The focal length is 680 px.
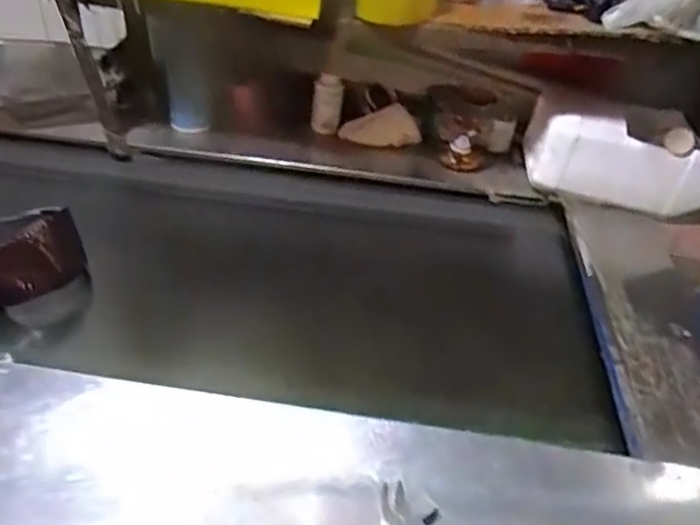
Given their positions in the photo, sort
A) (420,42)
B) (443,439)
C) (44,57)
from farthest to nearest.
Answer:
1. (44,57)
2. (420,42)
3. (443,439)

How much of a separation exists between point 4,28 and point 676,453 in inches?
46.43

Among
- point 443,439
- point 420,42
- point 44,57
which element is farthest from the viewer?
point 44,57

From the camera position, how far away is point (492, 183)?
3.697 feet

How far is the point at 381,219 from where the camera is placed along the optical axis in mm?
1037

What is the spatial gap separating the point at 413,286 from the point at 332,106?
0.35 metres

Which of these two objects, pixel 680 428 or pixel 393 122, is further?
pixel 393 122

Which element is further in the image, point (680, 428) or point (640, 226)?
point (640, 226)

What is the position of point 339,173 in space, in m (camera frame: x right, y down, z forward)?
(-0.016, -0.137, 1.043)

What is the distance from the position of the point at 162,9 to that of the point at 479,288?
1.959 ft

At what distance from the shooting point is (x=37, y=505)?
0.58 meters

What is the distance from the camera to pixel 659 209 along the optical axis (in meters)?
1.05

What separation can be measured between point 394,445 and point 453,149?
1.887 ft

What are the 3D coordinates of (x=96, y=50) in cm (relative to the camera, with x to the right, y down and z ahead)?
(-40.7, -34.1, 107.0)

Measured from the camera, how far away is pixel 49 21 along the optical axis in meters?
0.94

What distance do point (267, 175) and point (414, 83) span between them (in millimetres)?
330

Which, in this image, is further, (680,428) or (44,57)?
(44,57)

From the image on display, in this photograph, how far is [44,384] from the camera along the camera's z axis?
2.175 feet

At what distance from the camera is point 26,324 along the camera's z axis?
0.79m

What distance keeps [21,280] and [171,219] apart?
0.820 ft

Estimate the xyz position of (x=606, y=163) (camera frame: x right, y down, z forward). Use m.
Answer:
(0.386, -0.149, 1.032)

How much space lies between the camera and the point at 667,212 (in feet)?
3.46

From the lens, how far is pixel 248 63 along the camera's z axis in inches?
40.85
